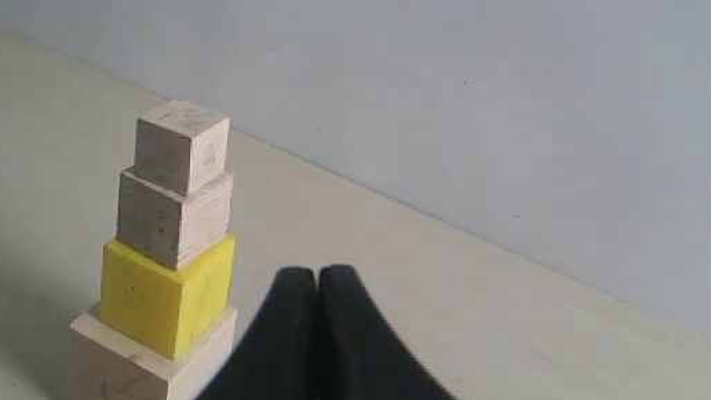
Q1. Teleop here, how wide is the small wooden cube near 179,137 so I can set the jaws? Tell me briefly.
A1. Around 5.4 centimetres across.

